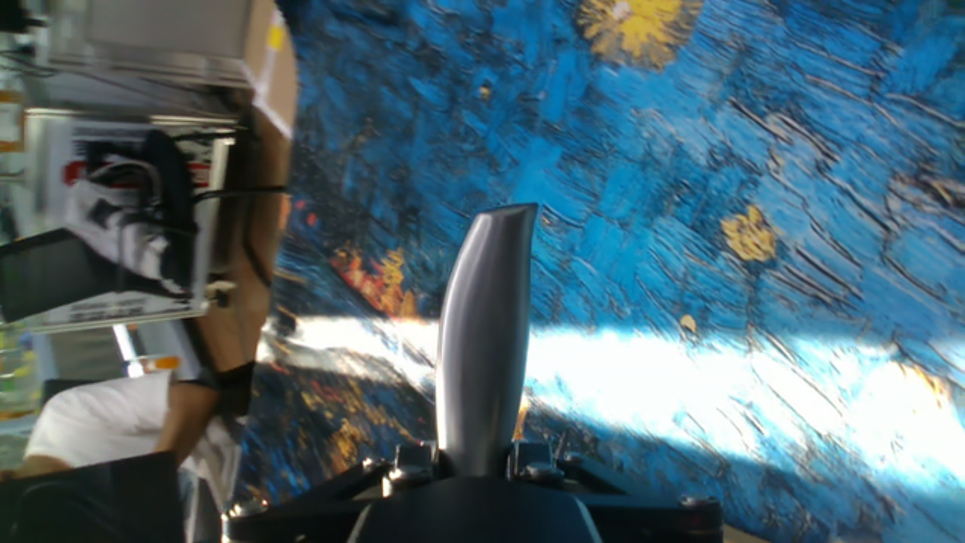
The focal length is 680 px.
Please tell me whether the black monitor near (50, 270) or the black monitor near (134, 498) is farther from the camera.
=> The black monitor near (50, 270)
